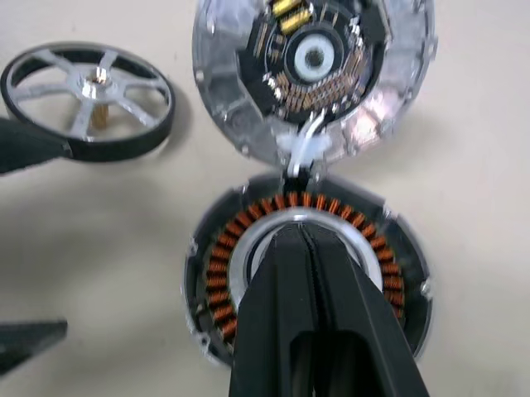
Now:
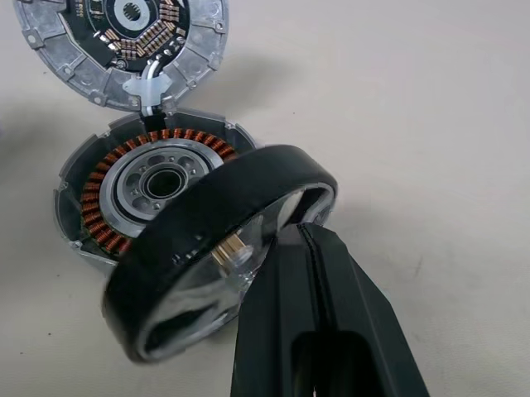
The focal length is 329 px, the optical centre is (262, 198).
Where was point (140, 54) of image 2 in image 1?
[306, 105]
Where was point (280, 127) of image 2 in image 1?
[427, 208]
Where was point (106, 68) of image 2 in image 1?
[264, 115]
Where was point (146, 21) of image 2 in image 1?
[325, 71]
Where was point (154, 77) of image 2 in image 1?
[314, 135]
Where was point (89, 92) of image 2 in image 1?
[238, 139]
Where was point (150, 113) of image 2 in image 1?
[295, 174]
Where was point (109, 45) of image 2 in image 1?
[276, 90]
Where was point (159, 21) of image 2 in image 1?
[340, 73]
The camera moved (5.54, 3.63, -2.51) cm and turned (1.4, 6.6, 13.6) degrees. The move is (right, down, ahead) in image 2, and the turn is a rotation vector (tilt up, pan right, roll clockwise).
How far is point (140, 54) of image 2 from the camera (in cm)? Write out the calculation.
Match in image 1: (306, 105)
Lens distortion: small
With the camera's turn undone = (306, 105) rotated by (-1.4, -6.6, -13.6) degrees = (246, 111)
Shift in x = 246 - 140 = 106 px
Pixels from centre = 246 - 262 = -16 px
Depth = (focal length * move right - pixels from centre * move ahead) / shift = (329 * 5.54 - (-16) * (-2.51)) / 106 = (1822.66 - 40.16) / 106 = 1782.5 / 106 = 16.8 cm
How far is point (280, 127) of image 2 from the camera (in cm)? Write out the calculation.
Match in image 1: (427, 208)
Lens distortion: small
With the camera's turn undone = (427, 208) rotated by (-1.4, -6.6, -13.6) degrees = (381, 182)
Shift in x = 381 - 280 = 101 px
Pixels from centre = 381 - 262 = 119 px
Depth = (focal length * move right - pixels from centre * move ahead) / shift = (329 * 5.54 - 119 * (-2.51)) / 101 = (1822.66 - (-298.69)) / 101 = 2121.35 / 101 = 21.0 cm
